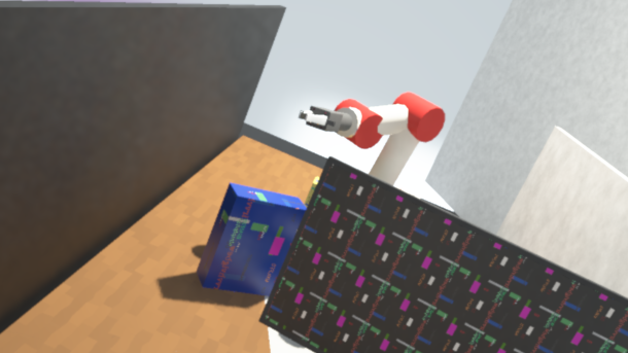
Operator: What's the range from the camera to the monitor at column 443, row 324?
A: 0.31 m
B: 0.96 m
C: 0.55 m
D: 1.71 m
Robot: B
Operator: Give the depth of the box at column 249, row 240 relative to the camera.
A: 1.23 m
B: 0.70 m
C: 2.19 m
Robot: A
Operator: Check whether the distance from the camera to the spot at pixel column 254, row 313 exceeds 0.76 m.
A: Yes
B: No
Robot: A
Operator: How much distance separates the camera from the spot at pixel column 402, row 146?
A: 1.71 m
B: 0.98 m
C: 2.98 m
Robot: A
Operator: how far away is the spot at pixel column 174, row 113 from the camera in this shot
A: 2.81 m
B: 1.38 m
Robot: B
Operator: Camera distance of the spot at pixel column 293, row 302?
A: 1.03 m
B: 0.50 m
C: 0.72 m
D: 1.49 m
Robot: A
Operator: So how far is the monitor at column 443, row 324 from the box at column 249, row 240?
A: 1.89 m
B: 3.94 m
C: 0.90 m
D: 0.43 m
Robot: D
